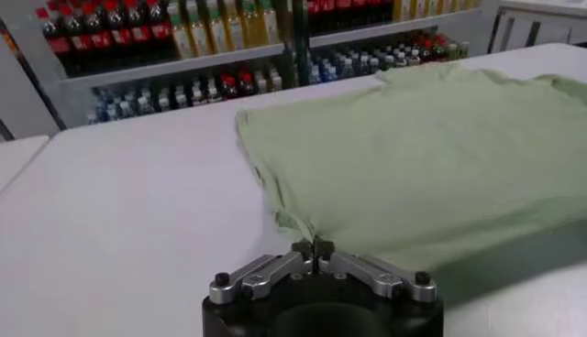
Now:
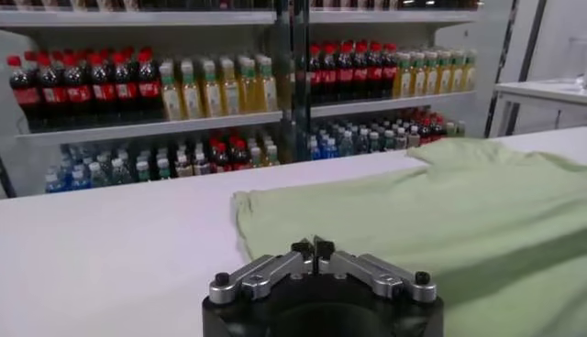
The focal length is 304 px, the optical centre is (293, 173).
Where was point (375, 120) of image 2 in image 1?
[378, 46]
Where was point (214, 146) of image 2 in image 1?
[224, 80]
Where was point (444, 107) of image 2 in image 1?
[447, 28]
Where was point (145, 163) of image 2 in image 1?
[166, 99]
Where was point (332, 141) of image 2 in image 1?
[333, 69]
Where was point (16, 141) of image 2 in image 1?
[58, 86]
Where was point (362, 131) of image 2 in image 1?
[363, 58]
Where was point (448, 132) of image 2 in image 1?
[450, 54]
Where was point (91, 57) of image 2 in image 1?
[105, 2]
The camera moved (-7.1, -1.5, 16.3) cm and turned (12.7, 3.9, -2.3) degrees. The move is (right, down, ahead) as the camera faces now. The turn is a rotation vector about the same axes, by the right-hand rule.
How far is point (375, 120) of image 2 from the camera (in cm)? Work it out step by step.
Same point in image 1: (378, 46)
Lens distortion: small
With the camera's turn undone = (378, 46) rotated by (-12.7, -3.9, 2.3) degrees = (355, 124)
Parallax in x = 355 − 375 = -20 px
Pixels from centre = 355 − 293 = 62 px
Depth = (focal length × move right − pixels from centre × move ahead) / parallax = (304 × (-7.1) − 62 × 16.3) / (-20) = (-2158.4 − 1010.6) / (-20) = -3169 / (-20) = 158.4 cm
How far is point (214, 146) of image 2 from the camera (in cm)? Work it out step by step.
Same point in image 1: (224, 80)
Lens distortion: small
With the camera's turn undone = (224, 80) rotated by (-12.7, -3.9, 2.3) degrees = (208, 146)
Parallax in x = 208 − 214 = -6 px, too small to triangulate
Depth by eye ≈ 122.5 cm
